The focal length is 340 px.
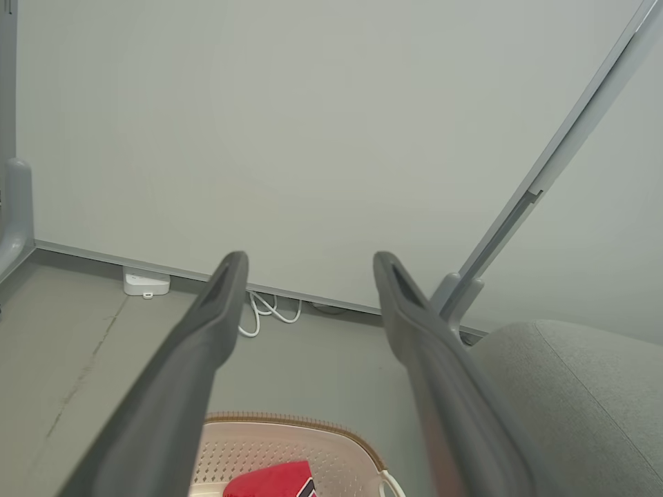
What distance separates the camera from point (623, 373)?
0.497 metres

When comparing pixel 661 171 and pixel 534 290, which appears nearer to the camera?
pixel 661 171

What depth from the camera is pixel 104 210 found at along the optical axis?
2.083 ft

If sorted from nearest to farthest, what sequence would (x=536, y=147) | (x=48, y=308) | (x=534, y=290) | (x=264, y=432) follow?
(x=264, y=432), (x=48, y=308), (x=536, y=147), (x=534, y=290)

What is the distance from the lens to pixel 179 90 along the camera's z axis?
540 millimetres

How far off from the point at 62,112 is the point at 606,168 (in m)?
1.089

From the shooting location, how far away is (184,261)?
726mm

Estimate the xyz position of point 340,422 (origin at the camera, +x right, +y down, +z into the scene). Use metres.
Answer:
(0.018, 0.343, 0.672)

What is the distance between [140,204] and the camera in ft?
2.099

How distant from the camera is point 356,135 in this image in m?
0.631

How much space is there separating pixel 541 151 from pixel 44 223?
1.021 metres

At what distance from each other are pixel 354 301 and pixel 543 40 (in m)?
0.666

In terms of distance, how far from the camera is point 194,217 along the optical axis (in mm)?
673

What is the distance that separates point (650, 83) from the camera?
0.648 meters

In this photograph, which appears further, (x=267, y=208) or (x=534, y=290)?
(x=534, y=290)

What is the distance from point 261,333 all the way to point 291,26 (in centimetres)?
61.7

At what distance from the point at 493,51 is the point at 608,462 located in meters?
0.635

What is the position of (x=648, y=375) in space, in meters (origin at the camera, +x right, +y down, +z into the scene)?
(0.484, 0.194, 0.510)

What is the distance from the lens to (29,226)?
62.1 cm

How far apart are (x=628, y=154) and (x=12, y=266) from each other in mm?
1283

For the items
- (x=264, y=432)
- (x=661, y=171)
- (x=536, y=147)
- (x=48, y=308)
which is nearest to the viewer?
(x=264, y=432)

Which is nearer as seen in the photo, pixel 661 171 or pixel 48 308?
pixel 48 308

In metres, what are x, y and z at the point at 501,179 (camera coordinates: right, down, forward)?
(0.369, -0.150, 0.734)
